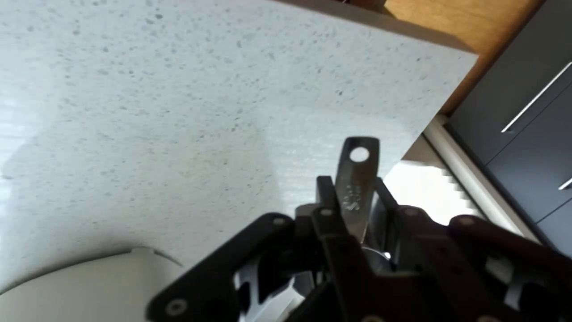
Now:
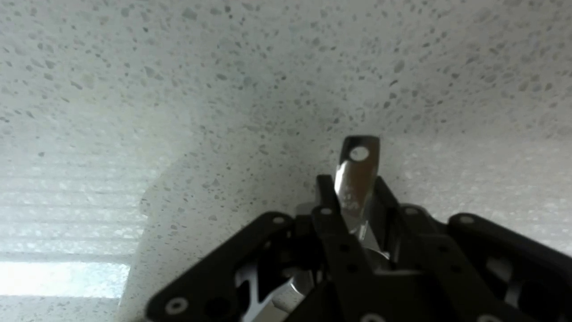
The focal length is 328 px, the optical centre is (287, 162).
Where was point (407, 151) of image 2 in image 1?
[246, 154]
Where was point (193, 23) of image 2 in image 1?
[106, 77]
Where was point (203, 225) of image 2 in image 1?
[98, 199]
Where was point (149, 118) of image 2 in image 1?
[63, 128]
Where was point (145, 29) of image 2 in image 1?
[69, 76]
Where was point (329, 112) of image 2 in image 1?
[198, 131]
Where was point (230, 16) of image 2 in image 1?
[134, 76]
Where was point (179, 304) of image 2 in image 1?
on the gripper
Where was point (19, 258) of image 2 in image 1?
out of view
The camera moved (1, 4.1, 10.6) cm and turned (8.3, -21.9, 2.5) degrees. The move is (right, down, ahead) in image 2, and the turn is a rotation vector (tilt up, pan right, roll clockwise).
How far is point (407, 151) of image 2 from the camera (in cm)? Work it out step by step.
In image 1: (246, 154)
Lens distortion: small
Without the rotation = (246, 154) rotated by (-8.3, 21.9, -2.5) degrees = (375, 202)
Shift in y = 202 − 151 = 51 px
Pixels from centre = 202 − 162 = 40 px
Depth = (focal length × move down − pixels from centre × move ahead) ÷ shift = (328 × 4.1 − 40 × 10.6) ÷ 51 = (1344.8 − 424) ÷ 51 = 920.8 ÷ 51 = 18.1 cm
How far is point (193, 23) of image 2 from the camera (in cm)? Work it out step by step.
In image 1: (106, 77)
Lens distortion: small
Without the rotation = (106, 77) rotated by (-8.3, 21.9, -2.5) degrees = (247, 138)
Shift in y = 138 − 23 = 115 px
Pixels from centre = 138 − 162 = -24 px
Depth = (focal length × move down − pixels from centre × move ahead) ÷ shift = (328 × 4.1 − (-24) × 10.6) ÷ 115 = (1344.8 − (-254.4)) ÷ 115 = 1599.2 ÷ 115 = 13.9 cm
